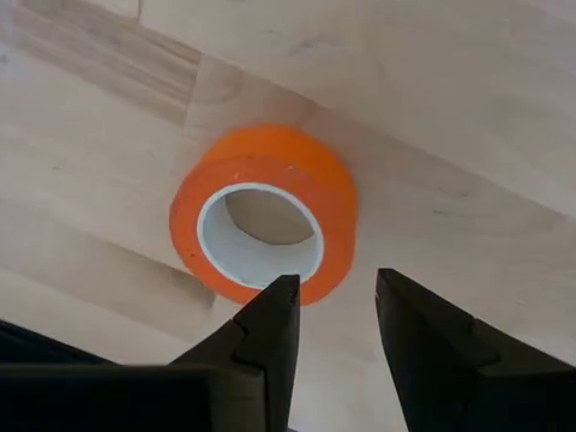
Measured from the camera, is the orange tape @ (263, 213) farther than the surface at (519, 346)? Yep
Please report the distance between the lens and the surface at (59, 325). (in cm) Roughly 22.2 cm
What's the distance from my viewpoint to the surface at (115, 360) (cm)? Roughly 23.1 cm
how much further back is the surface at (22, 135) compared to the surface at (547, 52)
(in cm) Roughly 5.1 cm
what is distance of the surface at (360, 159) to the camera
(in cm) Roughly 13.3 cm
